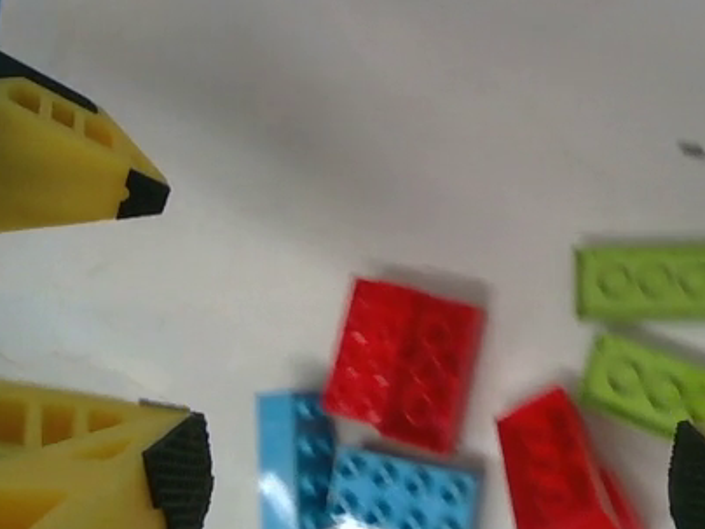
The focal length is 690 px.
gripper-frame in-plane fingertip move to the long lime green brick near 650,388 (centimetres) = right 8.4 and down 11.5
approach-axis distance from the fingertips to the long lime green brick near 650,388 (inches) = 5.6
